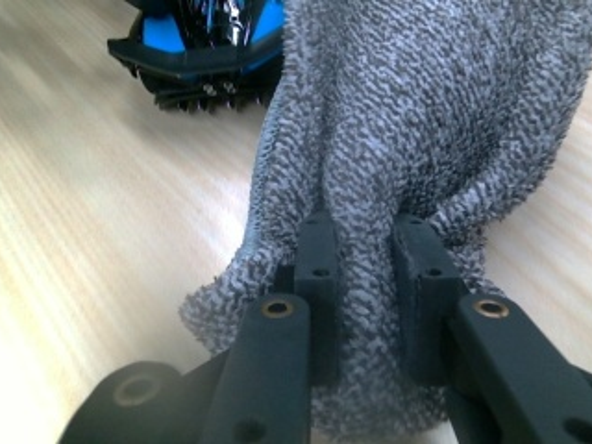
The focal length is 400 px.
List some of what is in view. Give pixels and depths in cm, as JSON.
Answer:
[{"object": "car", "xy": [204, 47], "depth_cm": 14.0}, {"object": "sock", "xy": [426, 119], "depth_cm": 8.5}]

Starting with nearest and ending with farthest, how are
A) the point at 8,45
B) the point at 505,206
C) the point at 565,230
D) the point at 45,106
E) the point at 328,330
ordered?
the point at 328,330
the point at 505,206
the point at 565,230
the point at 45,106
the point at 8,45

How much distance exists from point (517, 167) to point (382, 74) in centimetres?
3.7

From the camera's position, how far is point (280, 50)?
0.13 m

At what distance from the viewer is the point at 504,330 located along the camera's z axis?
59 mm

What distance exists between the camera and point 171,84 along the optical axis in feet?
0.49

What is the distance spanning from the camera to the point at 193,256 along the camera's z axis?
0.435 ft

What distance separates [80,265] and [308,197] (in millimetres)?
88

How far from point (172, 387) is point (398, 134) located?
0.06 metres

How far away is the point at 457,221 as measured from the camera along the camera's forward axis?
88mm

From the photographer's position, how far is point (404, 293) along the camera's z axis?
0.08 m

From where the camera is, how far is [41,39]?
198 millimetres

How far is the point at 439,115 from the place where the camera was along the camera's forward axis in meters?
0.09

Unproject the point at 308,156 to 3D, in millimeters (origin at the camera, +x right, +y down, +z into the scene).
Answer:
(3, -15, 90)

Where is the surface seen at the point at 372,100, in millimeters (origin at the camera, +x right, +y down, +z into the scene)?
(17, -27, 87)

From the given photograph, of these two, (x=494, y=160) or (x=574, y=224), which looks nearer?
(x=494, y=160)

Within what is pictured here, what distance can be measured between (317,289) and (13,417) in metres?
0.10

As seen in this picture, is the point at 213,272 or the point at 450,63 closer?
the point at 450,63
